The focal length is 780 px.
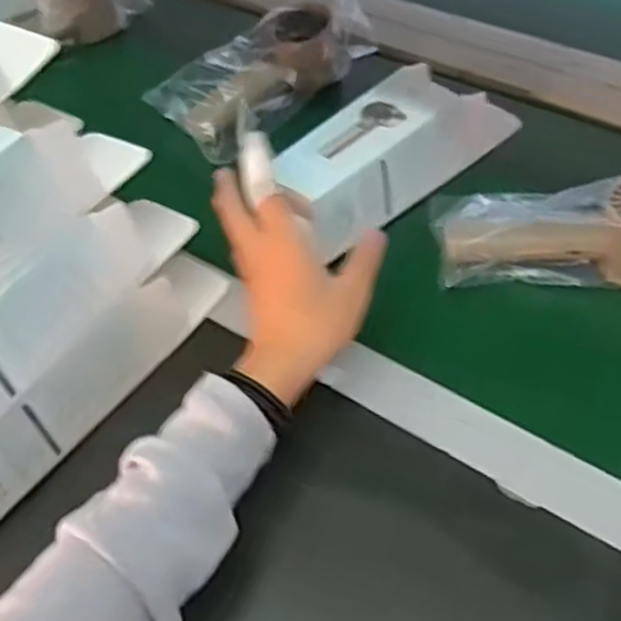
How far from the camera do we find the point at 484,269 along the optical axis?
0.536 m

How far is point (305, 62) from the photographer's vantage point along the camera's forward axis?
676 mm

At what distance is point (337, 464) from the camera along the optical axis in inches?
17.96

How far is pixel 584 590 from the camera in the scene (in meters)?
0.399

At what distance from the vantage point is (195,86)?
678 mm

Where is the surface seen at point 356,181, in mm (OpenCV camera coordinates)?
(32, -91, 546)

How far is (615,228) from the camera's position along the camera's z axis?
50.5 centimetres

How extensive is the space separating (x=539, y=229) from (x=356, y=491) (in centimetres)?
21.4

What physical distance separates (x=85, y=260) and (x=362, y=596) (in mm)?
246

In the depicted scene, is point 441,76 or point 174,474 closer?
point 174,474

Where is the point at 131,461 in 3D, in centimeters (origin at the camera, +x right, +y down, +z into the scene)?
(-9.2, 7.7, 39.6)

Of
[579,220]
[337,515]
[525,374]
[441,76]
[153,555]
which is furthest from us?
[441,76]

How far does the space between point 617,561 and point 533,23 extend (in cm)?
125.5

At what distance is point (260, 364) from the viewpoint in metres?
0.441

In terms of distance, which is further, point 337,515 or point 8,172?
point 337,515

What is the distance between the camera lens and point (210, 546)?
0.384 metres

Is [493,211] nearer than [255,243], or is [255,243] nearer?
[255,243]

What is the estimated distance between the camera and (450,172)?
0.613 metres

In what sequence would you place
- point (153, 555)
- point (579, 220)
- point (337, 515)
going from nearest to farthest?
1. point (153, 555)
2. point (337, 515)
3. point (579, 220)

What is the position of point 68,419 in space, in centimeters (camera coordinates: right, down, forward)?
(-14.7, 6.6, 46.9)

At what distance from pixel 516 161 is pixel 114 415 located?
1.722 ft

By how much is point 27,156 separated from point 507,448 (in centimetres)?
31.4

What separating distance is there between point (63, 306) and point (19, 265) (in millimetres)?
37
